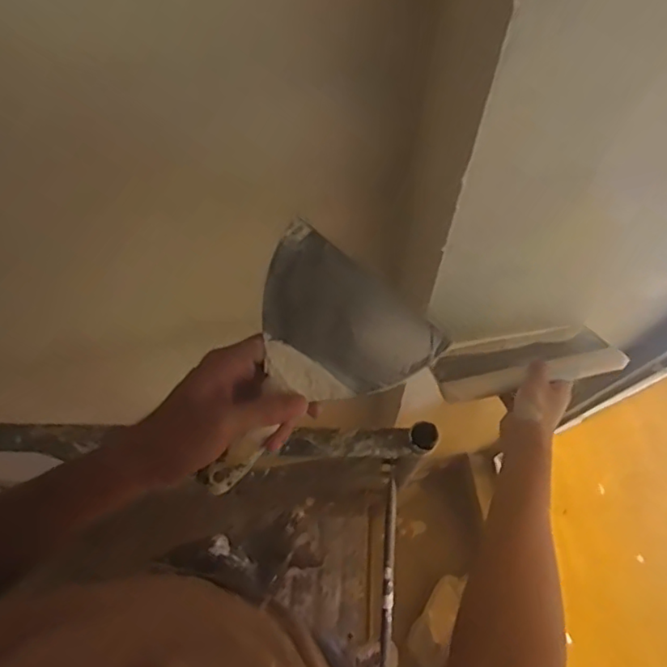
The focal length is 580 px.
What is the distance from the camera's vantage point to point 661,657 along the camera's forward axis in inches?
48.11

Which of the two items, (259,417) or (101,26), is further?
(101,26)

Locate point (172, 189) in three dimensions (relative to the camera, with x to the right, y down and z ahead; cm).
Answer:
(-21.8, -19.6, 80.9)

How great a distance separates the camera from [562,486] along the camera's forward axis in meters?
1.49

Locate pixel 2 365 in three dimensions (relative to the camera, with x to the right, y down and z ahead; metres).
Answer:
(-0.491, 0.049, 0.885)

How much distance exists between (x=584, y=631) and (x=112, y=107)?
1644mm

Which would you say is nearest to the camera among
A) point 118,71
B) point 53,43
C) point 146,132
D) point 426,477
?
point 53,43

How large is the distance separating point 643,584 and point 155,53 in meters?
1.36

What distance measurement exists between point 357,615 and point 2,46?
139.5 centimetres

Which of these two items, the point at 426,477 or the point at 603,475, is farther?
the point at 426,477

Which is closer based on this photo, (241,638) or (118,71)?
(241,638)

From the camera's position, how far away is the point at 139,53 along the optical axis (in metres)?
0.65

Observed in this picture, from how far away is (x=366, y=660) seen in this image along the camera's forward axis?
4.573 ft

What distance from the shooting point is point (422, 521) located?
2.22 metres

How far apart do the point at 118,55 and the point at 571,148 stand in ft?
1.57

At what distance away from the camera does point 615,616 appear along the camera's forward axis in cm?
138.5

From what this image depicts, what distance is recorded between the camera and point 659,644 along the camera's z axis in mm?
1224

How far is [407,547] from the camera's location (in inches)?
87.54

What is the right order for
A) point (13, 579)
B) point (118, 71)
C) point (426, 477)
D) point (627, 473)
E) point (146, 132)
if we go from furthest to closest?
point (426, 477)
point (627, 473)
point (146, 132)
point (118, 71)
point (13, 579)

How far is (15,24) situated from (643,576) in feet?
4.70

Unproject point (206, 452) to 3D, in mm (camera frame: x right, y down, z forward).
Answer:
(-91, 85, 417)

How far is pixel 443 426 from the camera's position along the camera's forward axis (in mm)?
2167

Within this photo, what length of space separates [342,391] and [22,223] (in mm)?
505
